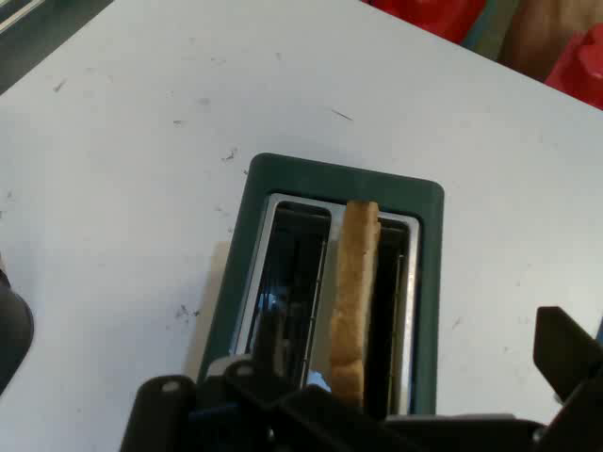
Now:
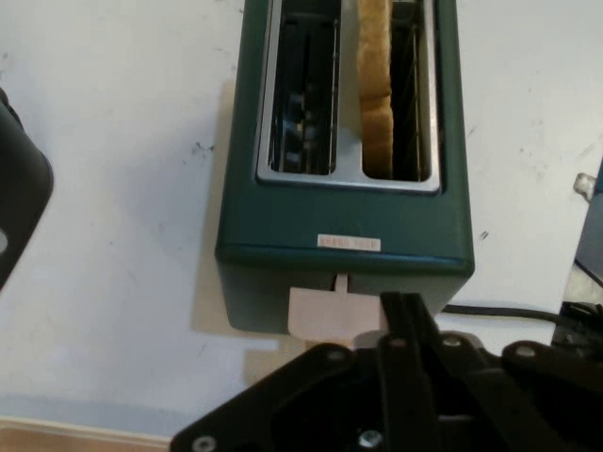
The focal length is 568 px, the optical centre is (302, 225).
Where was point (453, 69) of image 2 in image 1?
[431, 315]
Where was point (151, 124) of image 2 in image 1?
[140, 281]
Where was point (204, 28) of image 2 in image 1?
[208, 186]
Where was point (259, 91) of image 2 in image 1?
[237, 319]
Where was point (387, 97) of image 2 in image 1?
[358, 360]
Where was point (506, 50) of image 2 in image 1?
[498, 239]
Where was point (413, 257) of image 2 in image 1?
out of view
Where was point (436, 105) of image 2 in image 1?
[410, 356]
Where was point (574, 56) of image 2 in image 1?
[565, 252]
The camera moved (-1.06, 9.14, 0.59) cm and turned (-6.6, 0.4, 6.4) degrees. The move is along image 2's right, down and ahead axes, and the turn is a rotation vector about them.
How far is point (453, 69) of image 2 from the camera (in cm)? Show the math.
Same point in image 1: (431, 315)
Lens distortion: small
Without the rotation = (431, 315) rotated by (6.6, -0.4, -6.4) degrees = (431, 234)
Parallax in y = 234 - 69 = 165 px
Pixels from centre = 234 - 225 = 9 px
Depth = (focal length * move down - pixels from centre * move ahead) / parallax = (568 * 9.14 - 9 * 0.59) / 165 = (5191.52 - 5.31) / 165 = 5186.21 / 165 = 31.4 cm
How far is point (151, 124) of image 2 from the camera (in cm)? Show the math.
Same point in image 1: (140, 281)
Lens distortion: small
Without the rotation = (140, 281) rotated by (6.6, -0.4, -6.4) degrees = (140, 233)
Parallax in y = 233 - 124 = 109 px
Pixels from centre = 233 - 225 = 8 px
Depth = (focal length * move down - pixels from centre * move ahead) / parallax = (568 * 9.14 - 8 * 0.59) / 109 = (5191.52 - 4.72) / 109 = 5186.8 / 109 = 47.6 cm
